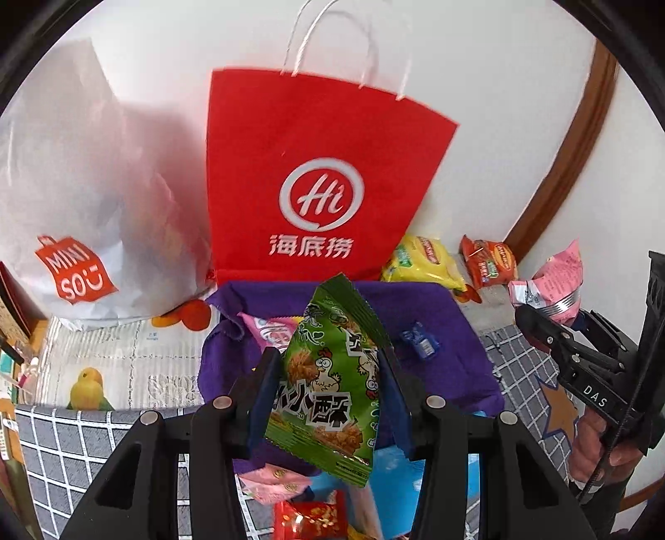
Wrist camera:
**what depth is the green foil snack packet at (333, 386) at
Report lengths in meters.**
The depth is 0.096 m.

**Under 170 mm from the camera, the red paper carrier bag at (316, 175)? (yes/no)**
No.

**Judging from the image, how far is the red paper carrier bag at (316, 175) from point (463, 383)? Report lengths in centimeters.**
My estimate is 31.3 cm.

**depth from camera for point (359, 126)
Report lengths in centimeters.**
Estimated at 18.9 cm.

